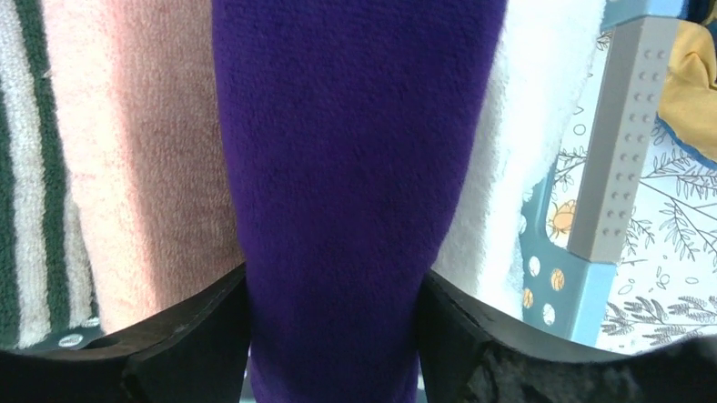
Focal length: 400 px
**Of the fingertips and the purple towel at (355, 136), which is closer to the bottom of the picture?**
the fingertips

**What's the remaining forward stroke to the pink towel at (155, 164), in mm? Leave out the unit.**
9

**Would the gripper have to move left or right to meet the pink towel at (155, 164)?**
left

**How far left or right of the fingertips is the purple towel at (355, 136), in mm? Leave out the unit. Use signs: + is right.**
6

